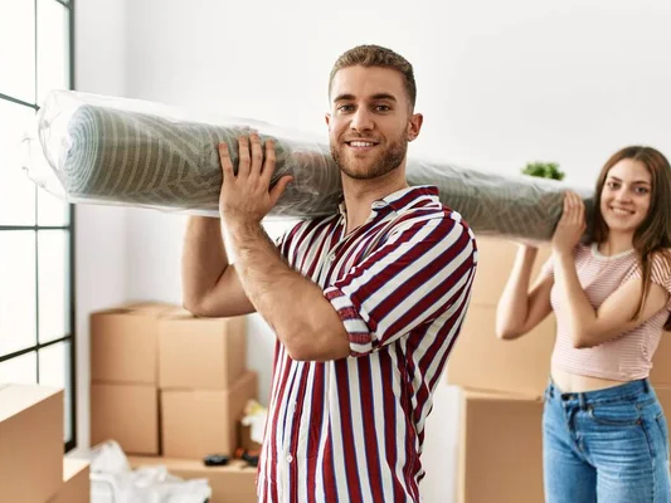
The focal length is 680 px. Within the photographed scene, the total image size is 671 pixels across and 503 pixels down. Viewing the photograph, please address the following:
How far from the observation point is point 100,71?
3042 millimetres

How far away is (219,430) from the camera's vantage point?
2.93 metres

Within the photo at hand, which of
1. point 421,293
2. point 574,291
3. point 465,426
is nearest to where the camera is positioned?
point 421,293

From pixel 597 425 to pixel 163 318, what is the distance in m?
1.86

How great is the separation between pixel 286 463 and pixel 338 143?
1.80 feet

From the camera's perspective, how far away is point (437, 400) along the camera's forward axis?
10.2 feet

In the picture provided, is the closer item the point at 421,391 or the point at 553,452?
the point at 421,391

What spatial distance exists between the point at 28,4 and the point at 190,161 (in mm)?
1917

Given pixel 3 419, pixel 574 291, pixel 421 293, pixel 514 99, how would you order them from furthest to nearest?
pixel 514 99, pixel 574 291, pixel 3 419, pixel 421 293

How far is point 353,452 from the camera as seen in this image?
1084 mm

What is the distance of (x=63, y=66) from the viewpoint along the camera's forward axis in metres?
2.81

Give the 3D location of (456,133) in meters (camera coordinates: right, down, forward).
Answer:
(0.55, -0.54, 3.13)

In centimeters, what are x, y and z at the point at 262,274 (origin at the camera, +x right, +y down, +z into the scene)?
(-11, 4, 106)

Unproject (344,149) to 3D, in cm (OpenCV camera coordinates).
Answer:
(2, -18, 117)

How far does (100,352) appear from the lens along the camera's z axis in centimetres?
299

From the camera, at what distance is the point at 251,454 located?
2.91 meters

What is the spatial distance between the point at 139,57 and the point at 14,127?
101 cm

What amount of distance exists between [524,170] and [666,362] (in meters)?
0.78

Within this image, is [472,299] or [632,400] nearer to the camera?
[632,400]

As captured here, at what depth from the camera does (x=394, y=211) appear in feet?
3.84

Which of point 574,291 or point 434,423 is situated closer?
point 574,291

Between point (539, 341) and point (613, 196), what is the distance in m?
0.70

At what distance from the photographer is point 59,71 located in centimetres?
279
